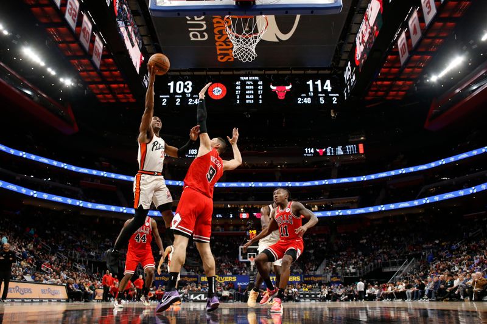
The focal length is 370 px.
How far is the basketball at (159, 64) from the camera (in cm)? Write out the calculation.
Edge pixels: (147, 64), (170, 64)
Real size ≈ 29.1 cm
Size in the image = 170 - 147 = 23 px
Distance from the camera = focal length * real size / size in the image = 370 * 29.1 / 23 = 468.1 cm
